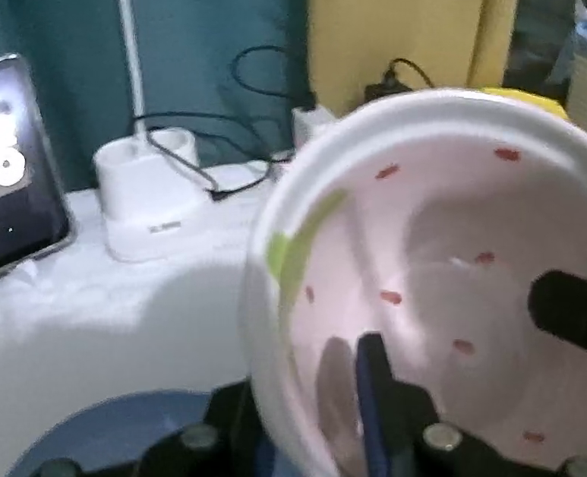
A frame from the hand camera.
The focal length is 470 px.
Prompt: For pixel (146, 132) and pixel (400, 322), which is farther from the camera?
Response: pixel (146, 132)

Prompt: How far is pixel (413, 141) from where the picture was taken (cm)? Digits only.
Response: 12.9

Prompt: Estimate depth: pixel (249, 392). In cm, please. Digits only.
Response: 9.6

Prompt: Let me know the depth of pixel (22, 224). In cm, please. Digits only.
Response: 35.4

